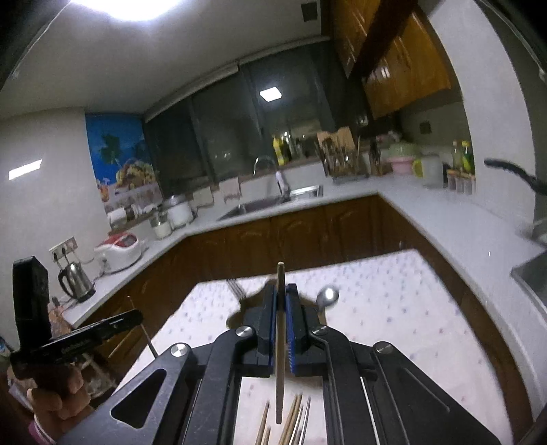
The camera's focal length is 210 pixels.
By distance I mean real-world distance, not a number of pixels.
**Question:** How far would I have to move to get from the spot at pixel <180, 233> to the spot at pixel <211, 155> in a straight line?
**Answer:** 3.0 feet

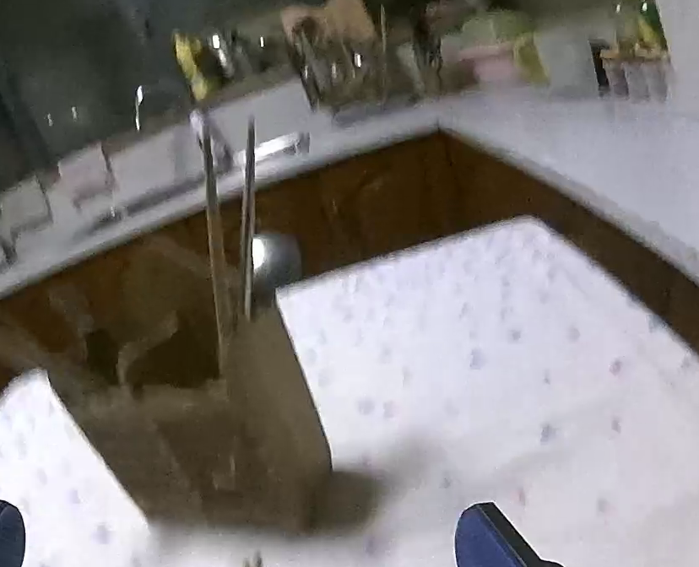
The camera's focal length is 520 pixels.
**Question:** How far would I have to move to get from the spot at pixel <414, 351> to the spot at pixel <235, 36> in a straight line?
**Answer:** 5.3 feet

